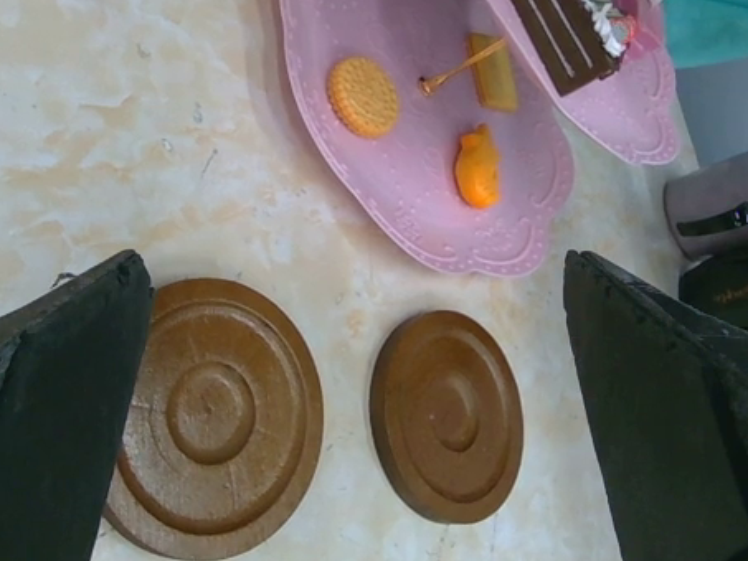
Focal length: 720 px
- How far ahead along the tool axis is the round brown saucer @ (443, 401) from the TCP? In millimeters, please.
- 72 millimeters
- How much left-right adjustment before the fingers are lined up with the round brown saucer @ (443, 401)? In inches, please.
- 1.9 inches right
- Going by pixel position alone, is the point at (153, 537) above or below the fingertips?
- below
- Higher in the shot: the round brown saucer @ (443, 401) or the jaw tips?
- the jaw tips
